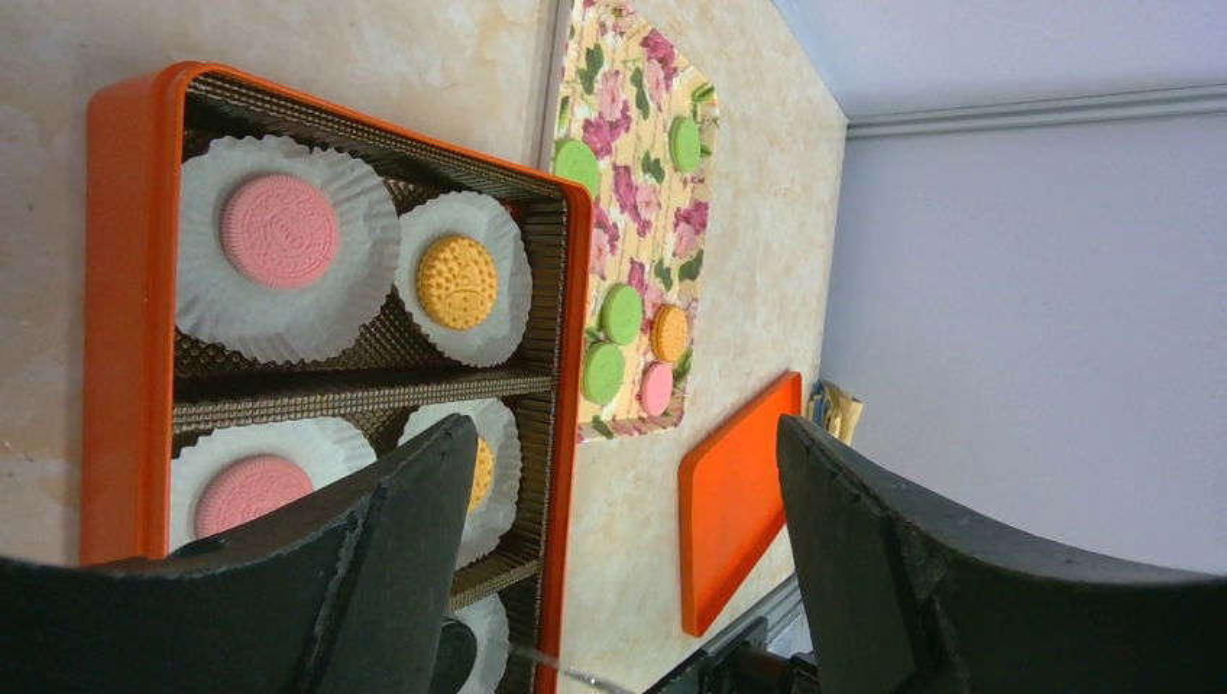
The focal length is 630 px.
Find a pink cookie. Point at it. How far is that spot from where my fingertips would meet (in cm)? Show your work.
Where the fingertips would meet: at (623, 428), depth ≈ 14.9 cm
Pink cookie: at (278, 216), depth ≈ 24.1 cm
Ahead = object depth - fingertip depth = 24.1 - 14.9 = 9.2 cm
Right of the fingertips ≈ -13.4 cm
Down from the fingertips ≈ -7.0 cm
Straight-line distance = sqrt(ahead^2 + right^2 + down^2) = sqrt(9.2^2 + (-13.4)^2 + (-7.0)^2) = 17.7 cm
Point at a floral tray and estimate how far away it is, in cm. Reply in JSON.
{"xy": [633, 86], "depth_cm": 45.7}
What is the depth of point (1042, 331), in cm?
86.9
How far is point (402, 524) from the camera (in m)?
0.102
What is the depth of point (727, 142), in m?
0.603
